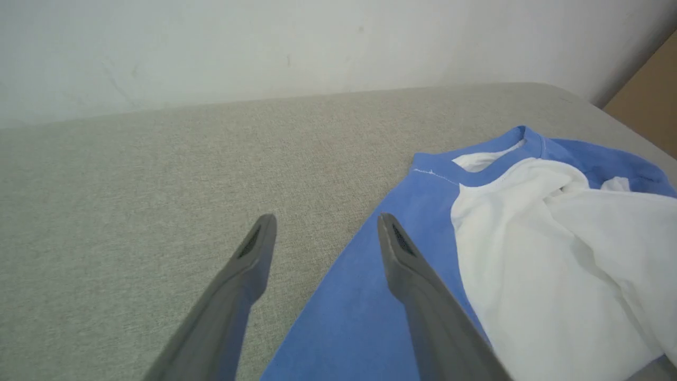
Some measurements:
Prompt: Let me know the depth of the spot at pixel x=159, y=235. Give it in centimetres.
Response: The depth is 18.4 cm.

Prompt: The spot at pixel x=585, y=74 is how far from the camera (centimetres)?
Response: Approximately 70.0 cm.

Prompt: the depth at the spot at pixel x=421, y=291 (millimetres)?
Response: I'd estimate 71 mm.

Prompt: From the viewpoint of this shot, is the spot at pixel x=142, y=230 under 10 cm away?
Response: No

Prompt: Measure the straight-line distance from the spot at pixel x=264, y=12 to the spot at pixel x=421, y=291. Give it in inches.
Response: Just about 17.7 in.

